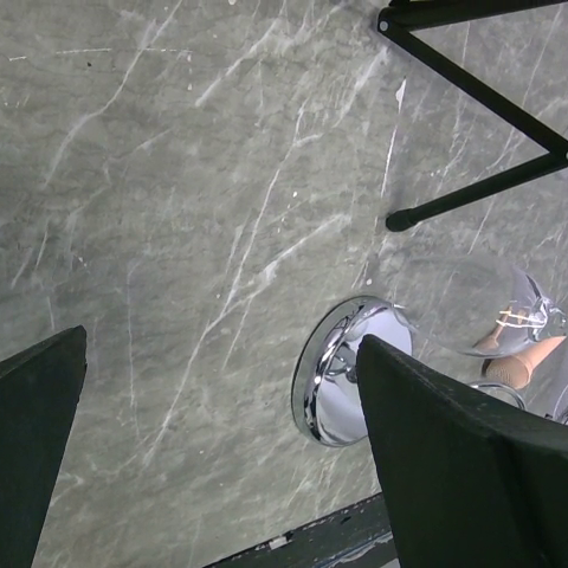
Question: Q: lateral offset of the black metal tripod from the end effector's fingertips.
Answer: Just about 11.9 centimetres right.

Question: If we only count the gripper's forward direction, how far is the black metal tripod from the fingertips?
Answer: 26.5 centimetres or so.

